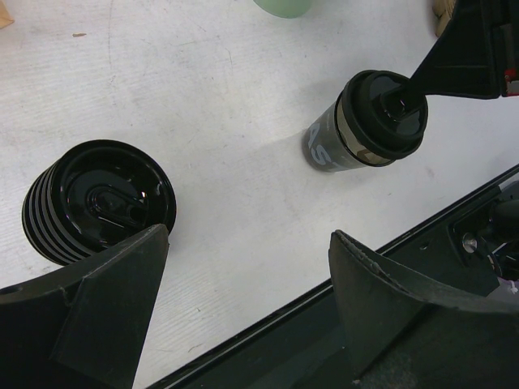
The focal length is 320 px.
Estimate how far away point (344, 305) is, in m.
0.12
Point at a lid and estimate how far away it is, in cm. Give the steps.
Location: (110, 192)
Opposite edges: (53, 207), (165, 176)
Apparent span = √((165 - 53)² + (207 - 176)²) = 116 px
True span ≈ 8.4 cm
Depth = focal length × true span / apparent span = 320 × 8.4 / 116 = 23.2 cm
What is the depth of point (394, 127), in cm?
27.9
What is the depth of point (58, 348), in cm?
7.1
